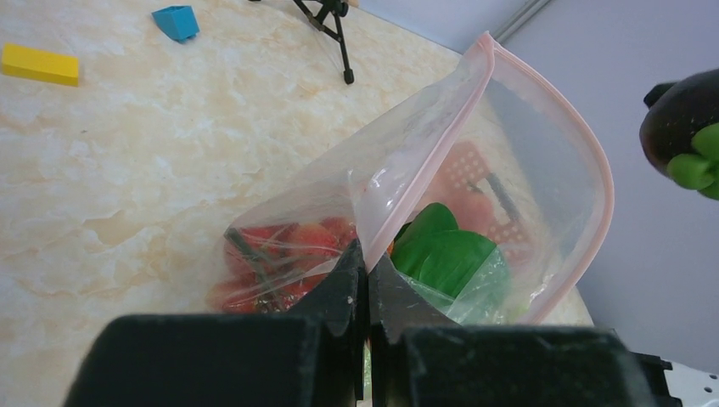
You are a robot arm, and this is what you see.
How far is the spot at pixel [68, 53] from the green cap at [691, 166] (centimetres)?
Roughly 49.7 cm.
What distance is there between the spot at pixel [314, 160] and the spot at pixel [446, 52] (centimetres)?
About 57.4 cm, straight-line.
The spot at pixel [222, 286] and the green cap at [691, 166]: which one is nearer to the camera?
Should be the green cap at [691, 166].
